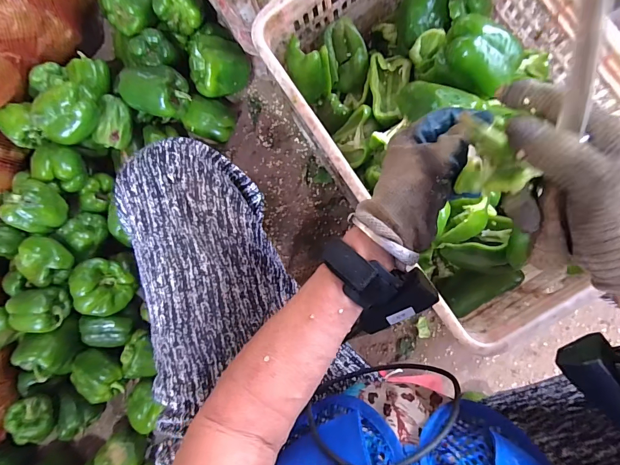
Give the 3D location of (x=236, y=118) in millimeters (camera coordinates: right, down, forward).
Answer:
(-156, -240, 765)

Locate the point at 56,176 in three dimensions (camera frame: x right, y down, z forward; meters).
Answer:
(-0.454, -0.100, 0.649)

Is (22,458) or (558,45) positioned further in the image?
(22,458)

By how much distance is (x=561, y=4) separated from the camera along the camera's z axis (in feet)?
1.451

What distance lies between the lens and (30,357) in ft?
2.061

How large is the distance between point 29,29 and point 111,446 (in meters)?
0.791

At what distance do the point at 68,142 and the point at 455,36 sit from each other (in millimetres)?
664

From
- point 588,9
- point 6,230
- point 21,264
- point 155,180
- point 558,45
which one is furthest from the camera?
point 6,230

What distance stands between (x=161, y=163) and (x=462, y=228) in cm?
34.2

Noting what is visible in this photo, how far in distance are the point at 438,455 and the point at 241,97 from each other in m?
0.719

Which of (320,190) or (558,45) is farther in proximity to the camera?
(320,190)

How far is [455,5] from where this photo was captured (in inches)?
19.88

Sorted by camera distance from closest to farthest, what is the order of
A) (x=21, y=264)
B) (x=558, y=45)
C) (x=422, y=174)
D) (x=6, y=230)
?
(x=422, y=174) < (x=558, y=45) < (x=21, y=264) < (x=6, y=230)

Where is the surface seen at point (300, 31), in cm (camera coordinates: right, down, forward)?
(-1.4, -29.8, 53.8)

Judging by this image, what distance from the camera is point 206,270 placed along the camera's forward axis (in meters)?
0.362

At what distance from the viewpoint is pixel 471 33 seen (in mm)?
464

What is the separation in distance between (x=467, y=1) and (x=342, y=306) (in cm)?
47.7

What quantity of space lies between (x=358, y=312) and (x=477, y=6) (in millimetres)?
473

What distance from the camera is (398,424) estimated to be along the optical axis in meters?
0.284

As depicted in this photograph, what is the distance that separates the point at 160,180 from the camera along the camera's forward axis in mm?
370

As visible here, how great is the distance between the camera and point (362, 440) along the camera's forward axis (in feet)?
0.893

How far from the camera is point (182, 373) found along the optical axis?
344 mm

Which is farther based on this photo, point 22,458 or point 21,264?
point 22,458
